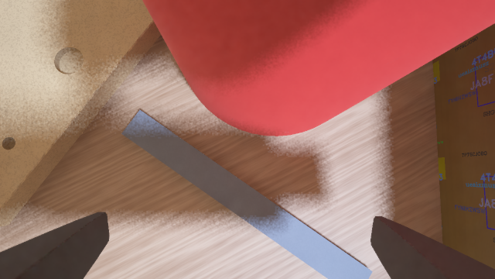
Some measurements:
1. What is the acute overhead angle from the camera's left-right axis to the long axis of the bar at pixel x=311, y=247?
34°
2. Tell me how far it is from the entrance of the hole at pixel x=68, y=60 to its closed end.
0.004 m
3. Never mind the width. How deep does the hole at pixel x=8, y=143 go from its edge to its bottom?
0.004 m
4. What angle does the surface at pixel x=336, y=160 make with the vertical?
90°
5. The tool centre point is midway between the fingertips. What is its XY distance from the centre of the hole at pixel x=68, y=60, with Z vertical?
0.118 m
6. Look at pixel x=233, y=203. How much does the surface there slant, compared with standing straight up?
90°
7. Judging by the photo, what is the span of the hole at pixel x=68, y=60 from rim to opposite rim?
0.015 m
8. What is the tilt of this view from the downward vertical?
8°
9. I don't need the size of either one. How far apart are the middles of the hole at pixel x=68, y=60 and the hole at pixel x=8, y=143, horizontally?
0.050 m
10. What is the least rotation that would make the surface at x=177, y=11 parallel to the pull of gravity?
0°
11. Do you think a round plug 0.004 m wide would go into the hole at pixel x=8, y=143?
Yes
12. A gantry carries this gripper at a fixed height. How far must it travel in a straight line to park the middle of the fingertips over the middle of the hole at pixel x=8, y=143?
0.119 m
